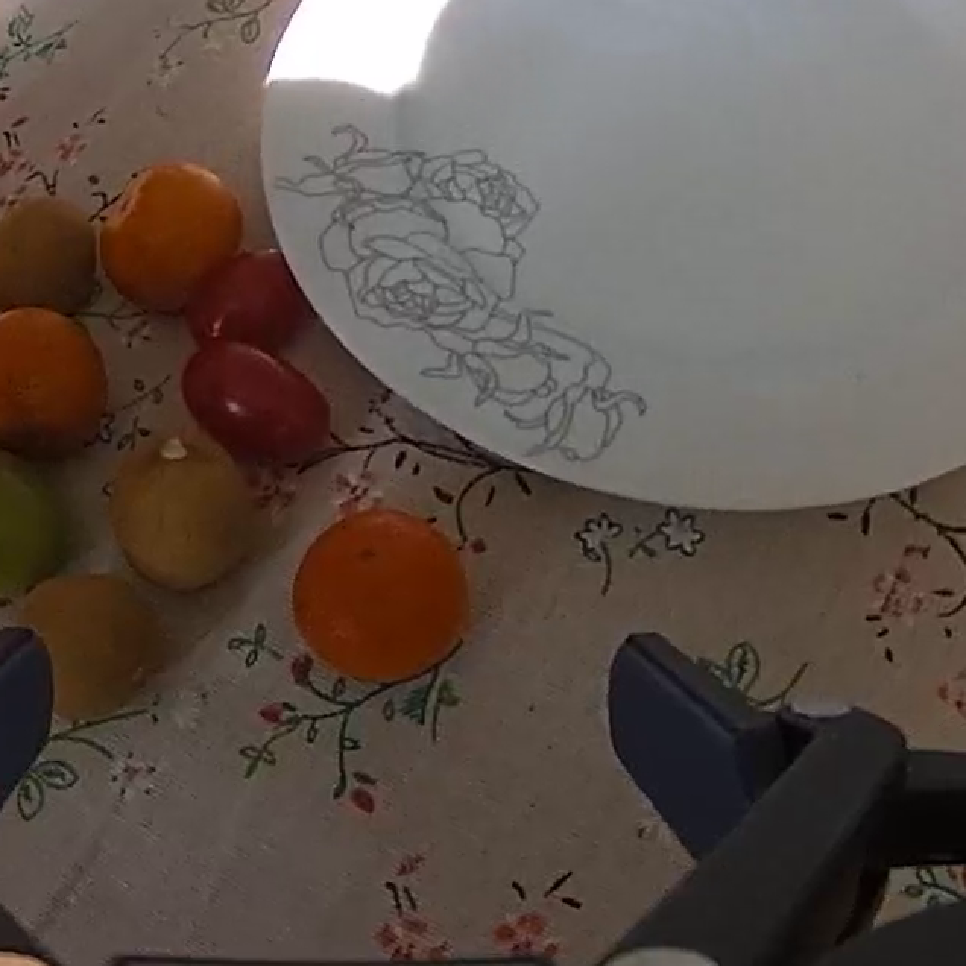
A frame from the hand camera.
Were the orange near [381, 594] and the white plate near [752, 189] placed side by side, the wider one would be the white plate.
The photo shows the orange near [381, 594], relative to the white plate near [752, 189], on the left.
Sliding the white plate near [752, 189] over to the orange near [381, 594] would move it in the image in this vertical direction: down.
